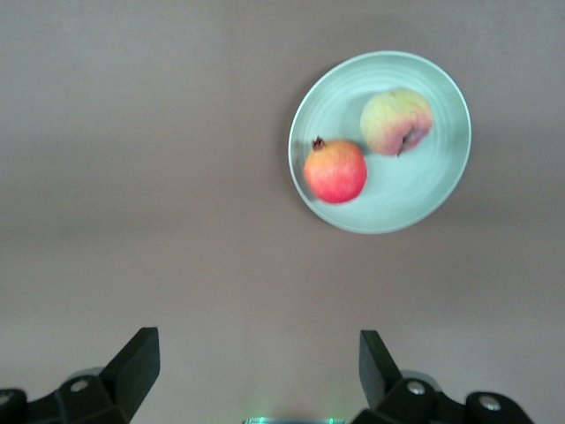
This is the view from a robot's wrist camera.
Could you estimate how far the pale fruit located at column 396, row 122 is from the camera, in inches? Depth: 14.5 inches.
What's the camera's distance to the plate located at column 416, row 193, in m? I'd say 0.459 metres.
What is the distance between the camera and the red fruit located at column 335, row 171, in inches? 15.1 inches.
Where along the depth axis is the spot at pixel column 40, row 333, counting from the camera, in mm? The camera is 573 millimetres from the spot at pixel column 40, row 333.
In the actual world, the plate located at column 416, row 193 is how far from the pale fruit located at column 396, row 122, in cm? Roughly 12.8 centimetres.
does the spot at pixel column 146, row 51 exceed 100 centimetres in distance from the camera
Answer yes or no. No
